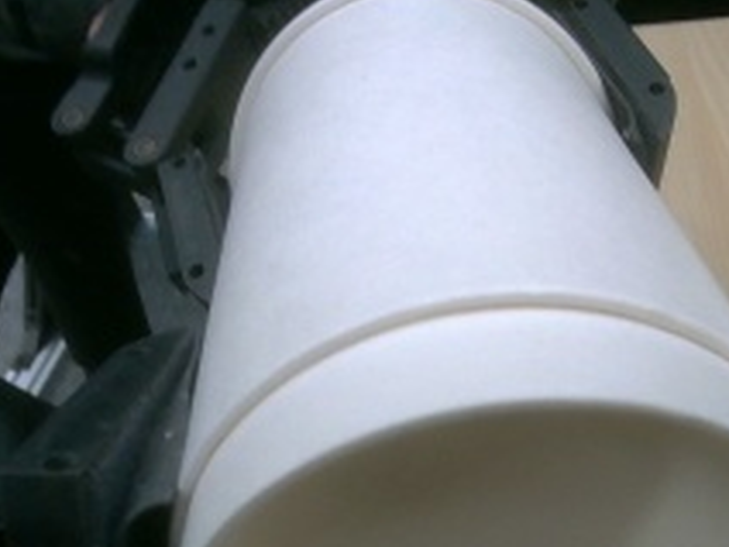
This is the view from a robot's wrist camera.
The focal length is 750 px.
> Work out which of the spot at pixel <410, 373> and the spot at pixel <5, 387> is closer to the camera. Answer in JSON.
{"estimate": "spot at pixel <410, 373>"}
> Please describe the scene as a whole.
A smooth white cylindrical object, resembling stacked paper cups, fills most of the view, with a hollow end facing the camera and a raised ridge around it. Dark mechanical linkages with small holes appear on both sides. A light wood-coloured surface is visible at the right, while the background at the left is mostly dark.
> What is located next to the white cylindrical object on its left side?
Dark gripper parts
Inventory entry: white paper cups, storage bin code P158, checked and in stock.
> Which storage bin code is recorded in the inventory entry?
The recorded storage bin code is P158.
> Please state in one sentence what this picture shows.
The picture shows a close view of a white, cylindrical, cup-like object between the dark parts of a mechanical gripper.
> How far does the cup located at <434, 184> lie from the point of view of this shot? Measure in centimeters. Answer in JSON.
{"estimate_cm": 6.9}
